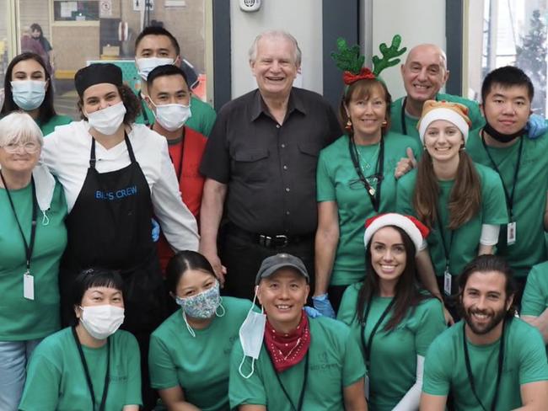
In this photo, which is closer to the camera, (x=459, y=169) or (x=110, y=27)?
(x=459, y=169)

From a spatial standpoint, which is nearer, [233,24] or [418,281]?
[418,281]

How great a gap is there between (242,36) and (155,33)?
679mm

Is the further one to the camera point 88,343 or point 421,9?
point 421,9

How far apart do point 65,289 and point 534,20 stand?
10.4 feet

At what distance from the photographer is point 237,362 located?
438 centimetres

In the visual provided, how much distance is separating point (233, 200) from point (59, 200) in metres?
0.89

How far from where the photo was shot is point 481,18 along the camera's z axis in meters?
5.92

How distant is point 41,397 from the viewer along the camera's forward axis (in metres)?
4.32

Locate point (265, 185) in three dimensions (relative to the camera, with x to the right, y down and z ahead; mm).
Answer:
(-38, -94, 4840)

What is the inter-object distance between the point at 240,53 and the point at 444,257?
1876 millimetres

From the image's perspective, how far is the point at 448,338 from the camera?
14.1 ft

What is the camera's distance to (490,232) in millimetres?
4703

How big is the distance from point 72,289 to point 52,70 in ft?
6.48

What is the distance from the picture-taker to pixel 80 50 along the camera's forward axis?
5.97 m

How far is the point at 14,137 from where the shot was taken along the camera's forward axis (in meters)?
4.33

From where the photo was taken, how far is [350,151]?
4824 mm

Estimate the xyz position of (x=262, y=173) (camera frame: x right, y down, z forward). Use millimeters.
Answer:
(-54, -150, 4855)

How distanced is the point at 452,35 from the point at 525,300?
177cm

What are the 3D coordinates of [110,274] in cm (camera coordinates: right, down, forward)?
(-71, 30, 440)

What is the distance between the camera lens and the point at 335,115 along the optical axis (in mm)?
5066
